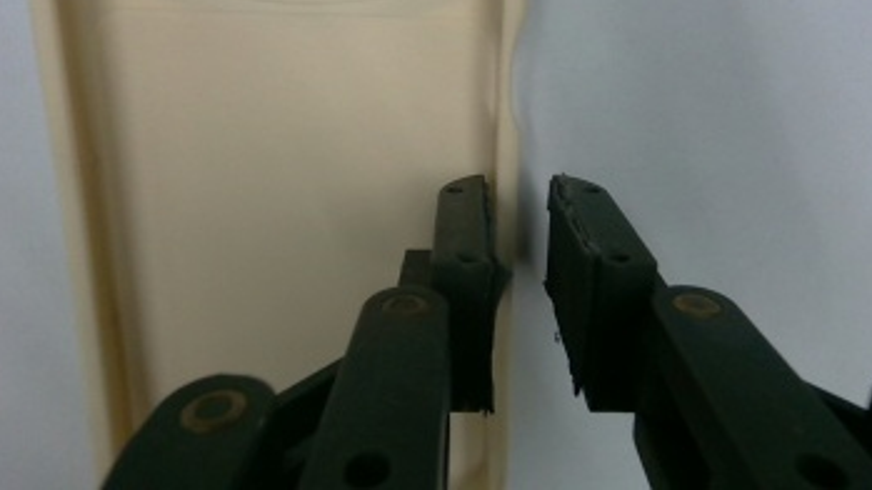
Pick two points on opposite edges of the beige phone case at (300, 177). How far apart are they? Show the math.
True span: about 7.5 cm
Edge pixels: (61, 177), (513, 177)
Apparent span = 513 - 61 = 452 px
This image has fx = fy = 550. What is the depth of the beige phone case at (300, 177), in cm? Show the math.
Depth = focal length * true span / apparent span = 550 * 7.5 / 452 = 9.1 cm
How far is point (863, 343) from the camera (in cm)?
13.4
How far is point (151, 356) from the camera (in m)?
0.09
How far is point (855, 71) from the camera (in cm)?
11.8
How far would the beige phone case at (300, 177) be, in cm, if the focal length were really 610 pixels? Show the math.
Depth = focal length * true span / apparent span = 610 * 7.5 / 452 = 10.1 cm
